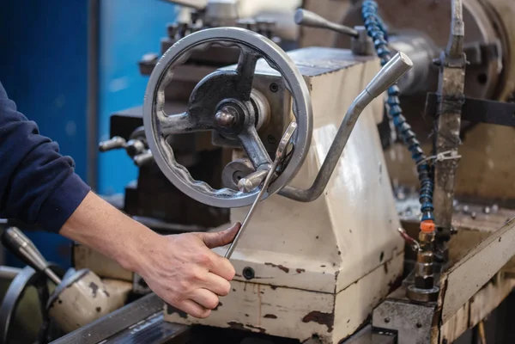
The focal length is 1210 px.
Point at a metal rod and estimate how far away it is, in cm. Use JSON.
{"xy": [349, 125], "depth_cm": 136.7}
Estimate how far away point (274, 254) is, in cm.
147.9
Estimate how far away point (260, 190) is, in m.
1.338
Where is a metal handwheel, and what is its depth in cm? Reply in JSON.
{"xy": [224, 112], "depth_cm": 135.8}
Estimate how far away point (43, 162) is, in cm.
130.0
